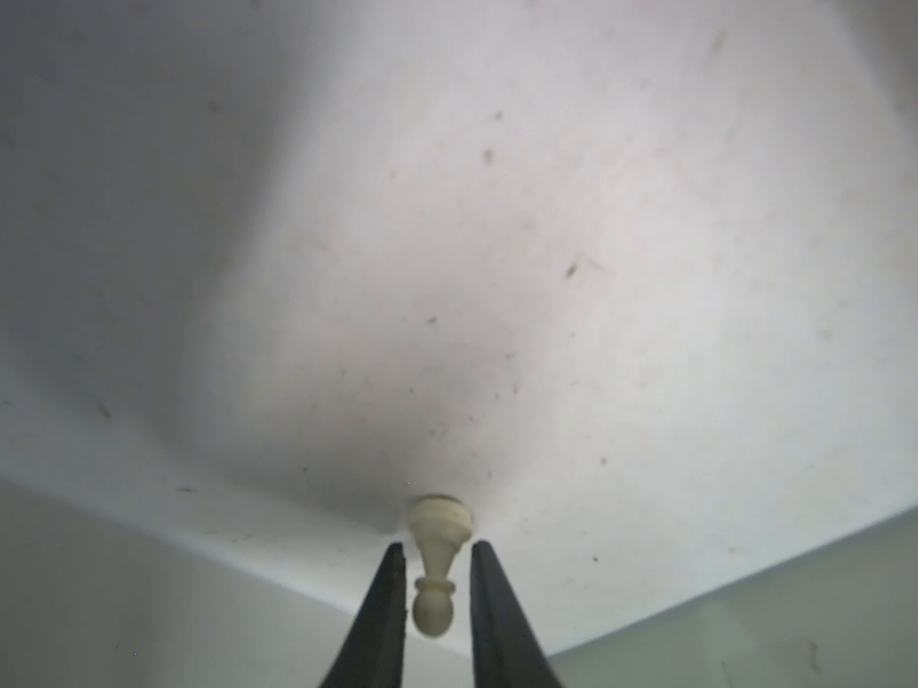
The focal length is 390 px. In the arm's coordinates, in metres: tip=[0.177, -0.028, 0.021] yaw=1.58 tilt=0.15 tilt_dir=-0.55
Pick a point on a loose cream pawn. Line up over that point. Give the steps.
Loose cream pawn: pixel (432, 572)
Going straight down, the gripper lands at: (433, 568)
Error right in the image: about 0.000 m
Error up in the image: about 0.006 m
Image right, in the arm's axes = (cos(yaw), sin(yaw)) = (cos(1.58), sin(1.58)) = (-0.009, 1.000)
Image up, in the arm's axes = (-sin(yaw), cos(yaw)) = (-1.000, -0.009)
Move = error right * image right + error up * image up = 0.000 * (-0.009, 1.000) + 0.006 * (-1.000, -0.009) = (-0.006, 0.000) m
Goal = tip + move = (0.177, -0.028) + (-0.006, 0.000) = (0.171, -0.028) m
Distance to move = sqrt((-0.006)^2 + 0.000^2) = 0.006 m
Lined up already (within 0.02 m)? 0.006 < 0.02, so yes
